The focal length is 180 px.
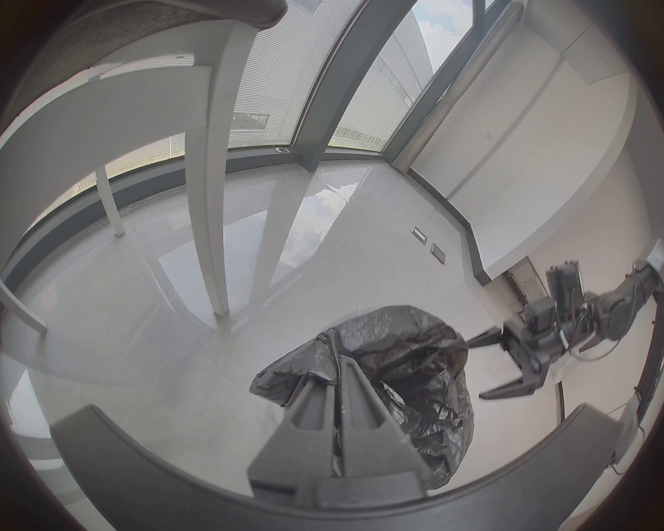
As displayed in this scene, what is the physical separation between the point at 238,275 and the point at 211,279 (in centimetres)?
18.2

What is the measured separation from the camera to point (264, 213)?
1.798 ft

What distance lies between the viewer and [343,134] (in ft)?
3.54

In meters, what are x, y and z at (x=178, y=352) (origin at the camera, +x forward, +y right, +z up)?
(0.251, -0.289, -0.162)

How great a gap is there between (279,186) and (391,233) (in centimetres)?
56.9

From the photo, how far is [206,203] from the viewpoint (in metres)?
0.13

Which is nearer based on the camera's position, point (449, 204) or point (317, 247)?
point (317, 247)

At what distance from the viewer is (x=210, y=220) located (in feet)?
0.50

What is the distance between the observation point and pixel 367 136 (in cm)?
133.3

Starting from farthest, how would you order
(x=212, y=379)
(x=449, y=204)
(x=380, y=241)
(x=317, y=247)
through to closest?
(x=449, y=204) → (x=380, y=241) → (x=317, y=247) → (x=212, y=379)

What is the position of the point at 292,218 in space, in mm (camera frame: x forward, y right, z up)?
(596, -136, 165)

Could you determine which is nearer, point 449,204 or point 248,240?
point 248,240

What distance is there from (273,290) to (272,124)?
0.72m

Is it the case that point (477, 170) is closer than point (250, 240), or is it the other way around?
point (250, 240)

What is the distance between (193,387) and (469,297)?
1.29 metres

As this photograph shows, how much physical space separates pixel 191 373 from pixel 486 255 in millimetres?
1828

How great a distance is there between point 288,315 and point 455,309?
80.4 centimetres

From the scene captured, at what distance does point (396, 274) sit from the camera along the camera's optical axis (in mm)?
685

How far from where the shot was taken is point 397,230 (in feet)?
3.03

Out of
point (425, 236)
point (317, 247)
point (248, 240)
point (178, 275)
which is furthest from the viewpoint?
point (425, 236)

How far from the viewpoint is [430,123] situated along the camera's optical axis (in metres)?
1.43

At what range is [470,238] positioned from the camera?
1663 mm

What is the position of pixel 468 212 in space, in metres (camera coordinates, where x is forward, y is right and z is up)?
(1.899, 1.762, 0.703)
